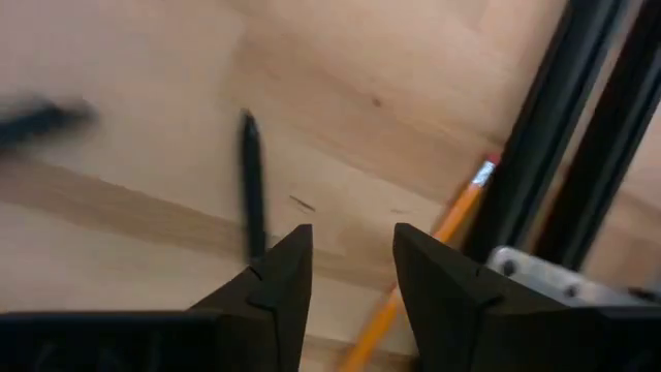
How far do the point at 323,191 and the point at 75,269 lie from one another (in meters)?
0.105

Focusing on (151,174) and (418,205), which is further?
(418,205)

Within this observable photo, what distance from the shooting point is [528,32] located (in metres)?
0.178

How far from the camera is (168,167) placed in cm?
13.4

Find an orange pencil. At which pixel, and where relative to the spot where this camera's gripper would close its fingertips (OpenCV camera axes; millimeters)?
[455, 215], offset (60, -2, 76)

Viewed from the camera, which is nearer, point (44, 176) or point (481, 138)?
point (44, 176)

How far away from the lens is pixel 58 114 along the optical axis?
119 millimetres

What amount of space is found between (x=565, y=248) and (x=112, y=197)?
24.5 centimetres

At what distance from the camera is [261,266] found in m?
0.075

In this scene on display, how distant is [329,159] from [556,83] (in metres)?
0.128

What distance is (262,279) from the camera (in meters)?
0.069

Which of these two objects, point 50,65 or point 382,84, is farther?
point 382,84

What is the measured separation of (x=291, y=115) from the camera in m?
0.146

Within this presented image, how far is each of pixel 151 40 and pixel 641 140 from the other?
288 millimetres

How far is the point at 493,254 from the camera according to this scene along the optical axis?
0.582ft

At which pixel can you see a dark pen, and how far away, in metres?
[251,196], 0.147 metres

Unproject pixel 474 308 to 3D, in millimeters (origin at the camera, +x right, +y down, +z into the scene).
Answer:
(27, 23, 62)

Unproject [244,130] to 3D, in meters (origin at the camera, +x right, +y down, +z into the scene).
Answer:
(-0.035, -0.023, 0.141)

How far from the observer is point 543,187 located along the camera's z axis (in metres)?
0.178
